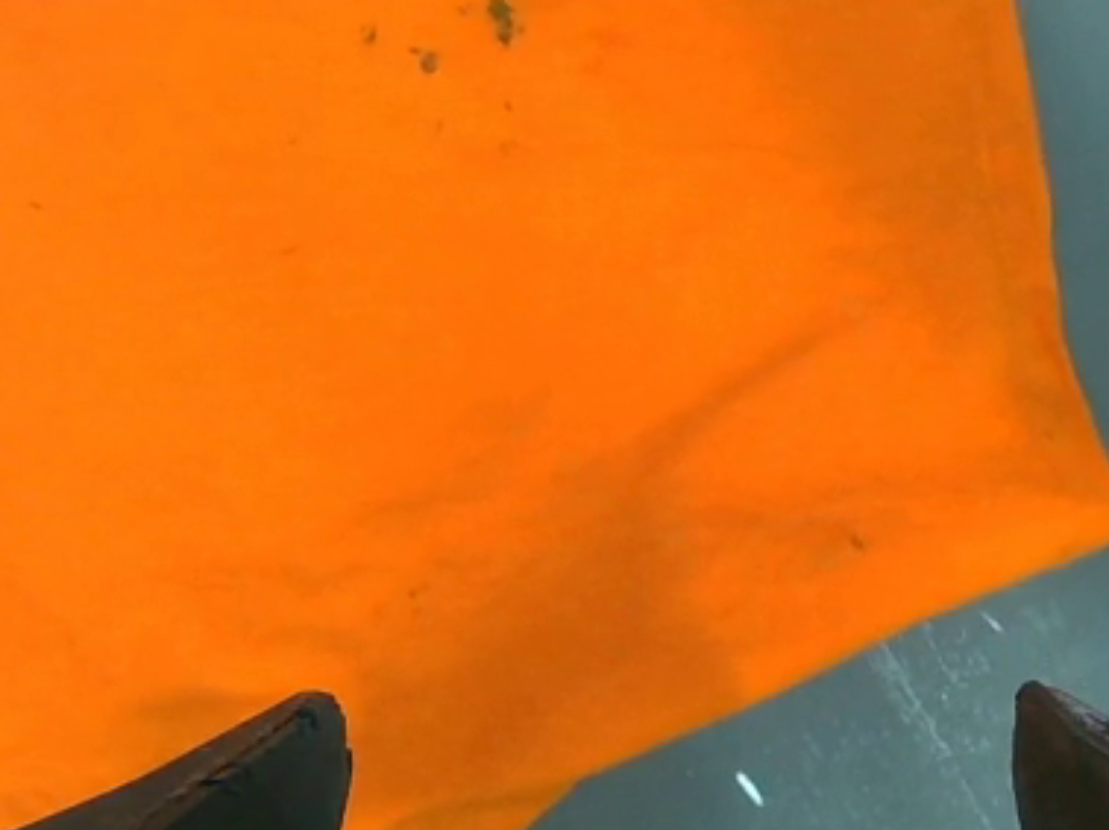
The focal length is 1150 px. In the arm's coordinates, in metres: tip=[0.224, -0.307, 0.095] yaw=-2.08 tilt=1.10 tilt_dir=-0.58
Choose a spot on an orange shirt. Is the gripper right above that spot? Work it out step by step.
Orange shirt: at (459, 297)
Spot straight below the gripper: (629, 757)
Gap right in the image: about -0.037 m
Gap up in the image: about 0.094 m
Image right, in the arm's axes = (cos(yaw), sin(yaw)) = (cos(-2.08), sin(-2.08)) = (-0.487, -0.873)
Image up, in the arm's axes = (-sin(yaw), cos(yaw)) = (0.873, -0.487)
Move = gap right * image right + gap up * image up = -0.037 * (-0.487, -0.873) + 0.094 * (0.873, -0.487) = (0.100, -0.013) m
New position = tip + move = (0.224, -0.307) + (0.100, -0.013) = (0.324, -0.320) m
Distance to move = sqrt(0.100^2 + (-0.013)^2) = 0.101 m
Lined up (within 0.02 m)? 0.101 >= 0.02, so no
